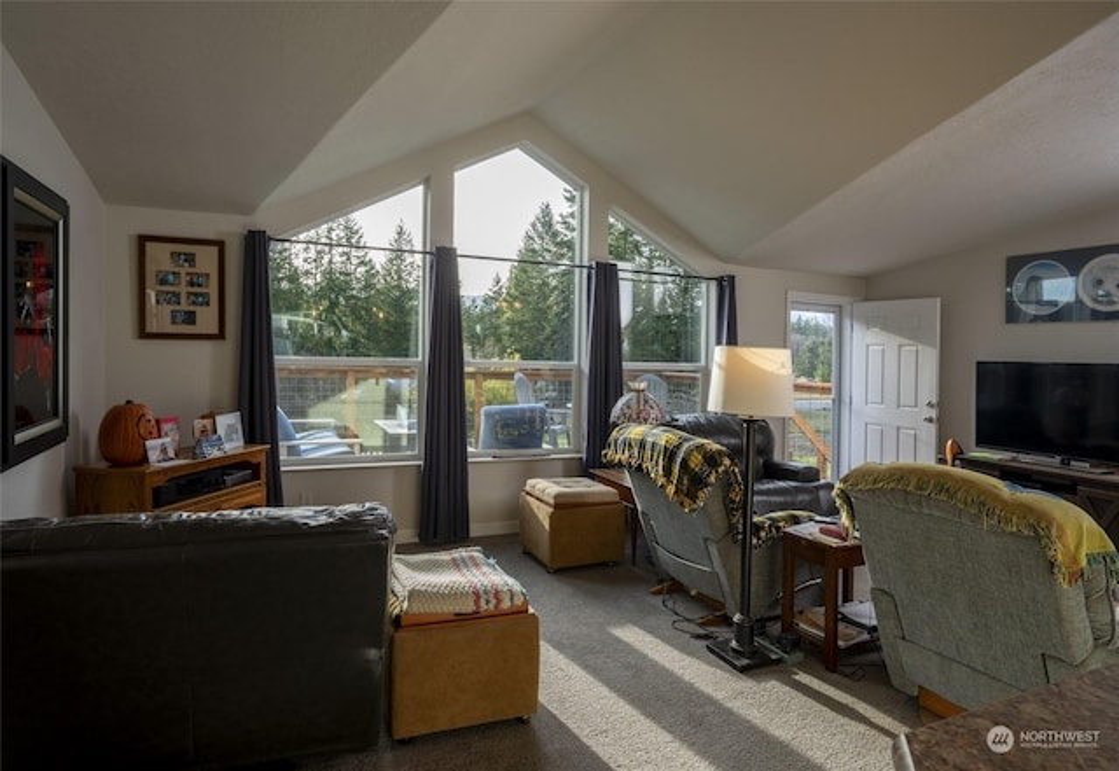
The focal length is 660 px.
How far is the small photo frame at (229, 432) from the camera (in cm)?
382.0
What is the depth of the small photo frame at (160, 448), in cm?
331.2
